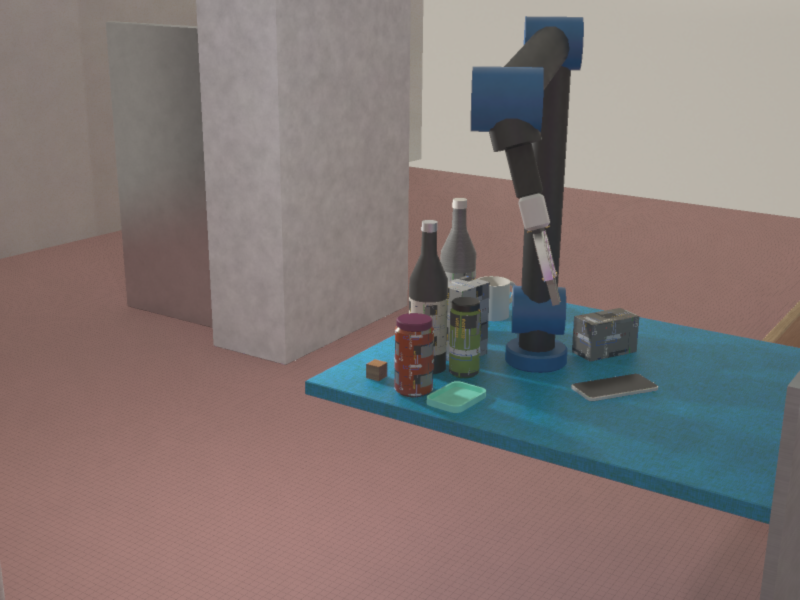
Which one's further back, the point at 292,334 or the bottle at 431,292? the point at 292,334
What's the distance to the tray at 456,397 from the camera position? about 1.99m
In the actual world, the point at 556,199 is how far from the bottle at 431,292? about 0.30m
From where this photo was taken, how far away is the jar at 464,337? about 2.05m
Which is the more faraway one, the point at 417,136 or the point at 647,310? the point at 417,136
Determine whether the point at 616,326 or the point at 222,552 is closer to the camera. the point at 616,326
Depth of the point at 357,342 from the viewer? about 4.11m
